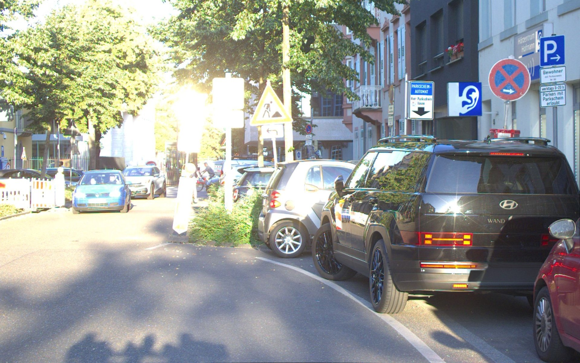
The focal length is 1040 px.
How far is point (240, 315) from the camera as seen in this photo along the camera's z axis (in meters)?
10.1

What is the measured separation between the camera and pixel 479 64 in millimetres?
26709

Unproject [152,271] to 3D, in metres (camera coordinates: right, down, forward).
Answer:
(-1.86, 1.27, 14.15)

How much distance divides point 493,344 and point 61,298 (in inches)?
192

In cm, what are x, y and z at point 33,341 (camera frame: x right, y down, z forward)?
(-214, 136, 867)

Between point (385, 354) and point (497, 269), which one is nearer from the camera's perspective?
point (385, 354)

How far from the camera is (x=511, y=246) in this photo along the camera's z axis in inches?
366

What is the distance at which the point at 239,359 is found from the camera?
7970 millimetres

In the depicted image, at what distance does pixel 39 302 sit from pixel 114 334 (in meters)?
2.34

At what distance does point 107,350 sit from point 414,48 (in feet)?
98.5

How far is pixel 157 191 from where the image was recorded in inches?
1897

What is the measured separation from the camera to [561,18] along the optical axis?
20.6 m

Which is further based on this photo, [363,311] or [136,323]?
[363,311]

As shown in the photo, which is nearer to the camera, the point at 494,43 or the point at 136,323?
the point at 136,323

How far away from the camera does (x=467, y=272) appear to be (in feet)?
30.6

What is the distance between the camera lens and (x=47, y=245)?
19.1 m

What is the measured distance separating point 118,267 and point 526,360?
776cm

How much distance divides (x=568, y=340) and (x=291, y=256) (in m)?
8.99

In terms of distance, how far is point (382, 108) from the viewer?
141ft

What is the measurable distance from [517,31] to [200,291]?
14.0 m

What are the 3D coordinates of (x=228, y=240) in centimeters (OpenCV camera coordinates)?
(-110, 115, 1910)

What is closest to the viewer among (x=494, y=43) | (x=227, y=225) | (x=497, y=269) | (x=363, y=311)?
(x=497, y=269)

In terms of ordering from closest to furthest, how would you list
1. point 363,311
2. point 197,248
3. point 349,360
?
point 349,360, point 363,311, point 197,248
